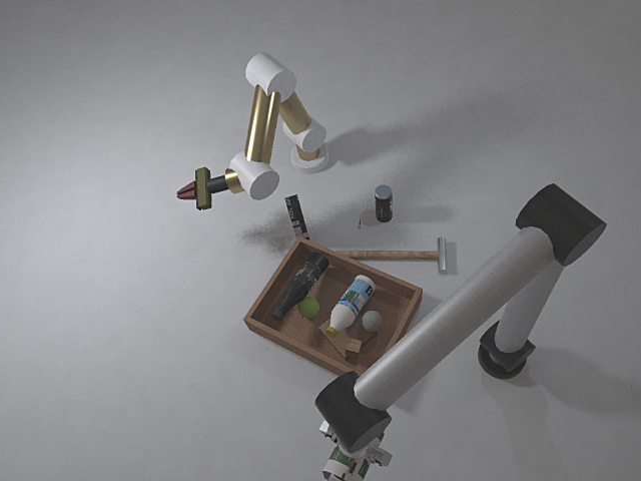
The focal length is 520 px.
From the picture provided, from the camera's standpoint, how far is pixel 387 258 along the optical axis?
155.4cm

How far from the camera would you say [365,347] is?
56.24 inches

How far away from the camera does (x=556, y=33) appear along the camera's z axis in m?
2.00

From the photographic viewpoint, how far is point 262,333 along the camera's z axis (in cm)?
145.1

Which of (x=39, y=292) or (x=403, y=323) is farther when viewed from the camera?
(x=39, y=292)

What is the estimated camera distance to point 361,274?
1.52 m

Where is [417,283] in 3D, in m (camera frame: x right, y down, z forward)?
(0.282, 0.124, 1.514)

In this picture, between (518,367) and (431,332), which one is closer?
(431,332)

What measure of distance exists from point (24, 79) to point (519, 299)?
2.21 m

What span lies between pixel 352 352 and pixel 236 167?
1.921 feet

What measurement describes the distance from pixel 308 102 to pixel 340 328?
95.9cm

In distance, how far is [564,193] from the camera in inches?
31.70

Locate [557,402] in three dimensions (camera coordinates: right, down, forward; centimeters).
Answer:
(59.3, 40.5, 129.0)

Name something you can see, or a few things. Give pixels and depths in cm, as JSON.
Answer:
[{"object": "block", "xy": [354, 348], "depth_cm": 136.5}, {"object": "box", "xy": [296, 216], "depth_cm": 150.2}, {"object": "hammer", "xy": [406, 255], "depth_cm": 154.1}, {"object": "bottle", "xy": [351, 305], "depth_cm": 139.9}]

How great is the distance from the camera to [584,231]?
0.76 metres

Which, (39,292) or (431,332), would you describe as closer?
(431,332)

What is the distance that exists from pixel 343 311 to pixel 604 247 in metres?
0.79

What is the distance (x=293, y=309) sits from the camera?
1.52 metres
